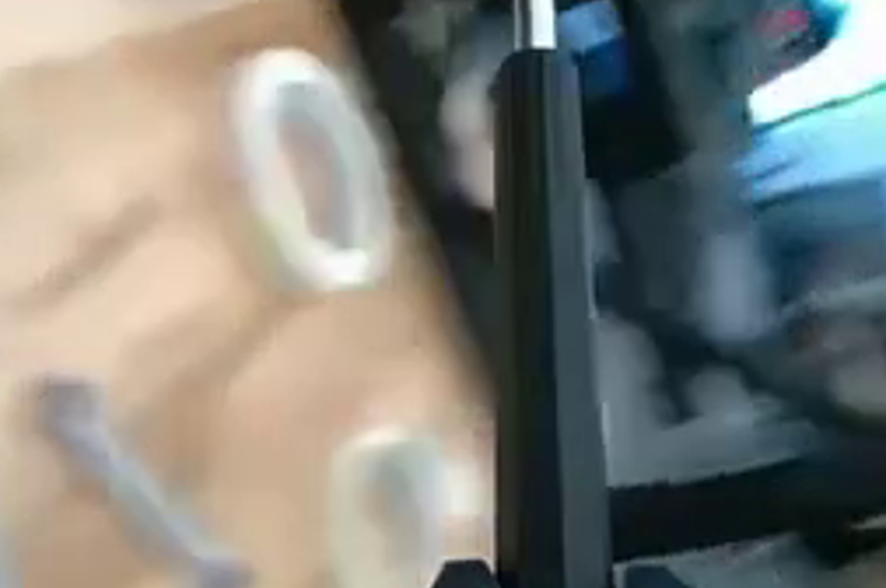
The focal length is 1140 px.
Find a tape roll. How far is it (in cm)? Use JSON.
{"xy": [292, 89], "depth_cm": 52.6}
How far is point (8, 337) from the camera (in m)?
0.353
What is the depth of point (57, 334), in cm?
37.3
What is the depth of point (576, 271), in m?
0.106
